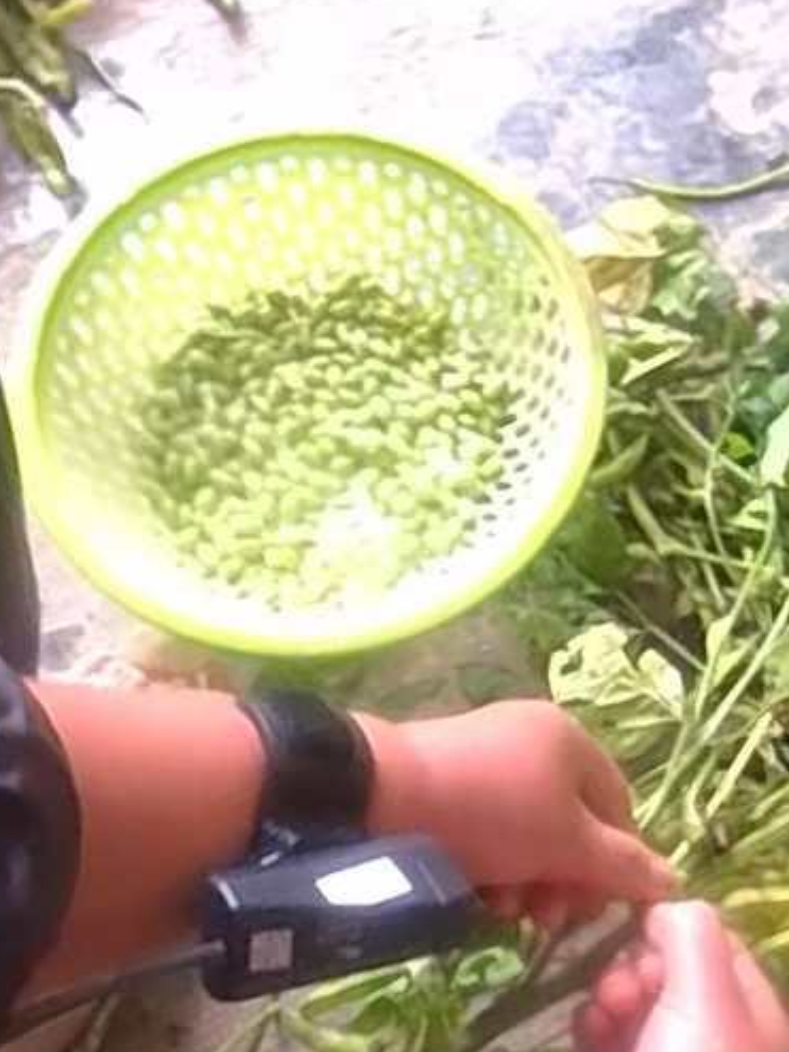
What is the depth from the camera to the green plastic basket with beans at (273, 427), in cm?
68.3
